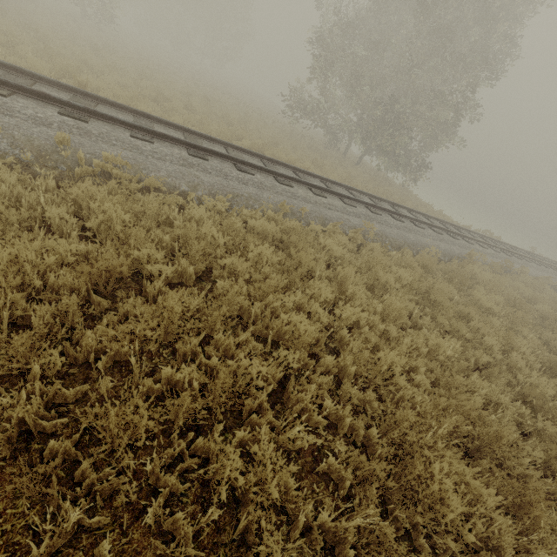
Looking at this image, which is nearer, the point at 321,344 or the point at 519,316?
the point at 321,344

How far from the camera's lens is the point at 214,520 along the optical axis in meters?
2.39

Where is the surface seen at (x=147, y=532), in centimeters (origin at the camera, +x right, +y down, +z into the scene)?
(-102, 198, 218)

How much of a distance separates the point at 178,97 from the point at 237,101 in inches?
436

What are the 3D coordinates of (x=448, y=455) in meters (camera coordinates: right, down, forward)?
(1.89, 1.97, 3.10)

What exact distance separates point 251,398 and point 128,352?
1479 mm

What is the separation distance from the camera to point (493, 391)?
16.8ft

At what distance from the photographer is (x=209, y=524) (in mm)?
2357

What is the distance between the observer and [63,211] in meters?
4.21

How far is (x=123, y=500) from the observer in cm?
226

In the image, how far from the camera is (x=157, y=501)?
219cm

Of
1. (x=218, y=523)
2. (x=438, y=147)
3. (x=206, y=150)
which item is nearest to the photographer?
(x=218, y=523)

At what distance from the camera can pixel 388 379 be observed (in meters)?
4.70

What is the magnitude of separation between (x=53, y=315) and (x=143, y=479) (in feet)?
6.40

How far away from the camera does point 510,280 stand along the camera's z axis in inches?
480

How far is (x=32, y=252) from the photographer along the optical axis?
306 centimetres

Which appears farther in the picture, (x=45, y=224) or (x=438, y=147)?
(x=438, y=147)

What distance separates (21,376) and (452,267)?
11554mm

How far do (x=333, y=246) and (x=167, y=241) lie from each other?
3869 millimetres

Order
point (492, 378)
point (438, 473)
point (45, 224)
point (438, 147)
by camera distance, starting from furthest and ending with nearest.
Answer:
point (438, 147)
point (492, 378)
point (45, 224)
point (438, 473)

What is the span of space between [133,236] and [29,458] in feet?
9.27

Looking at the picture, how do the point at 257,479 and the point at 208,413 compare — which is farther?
the point at 208,413
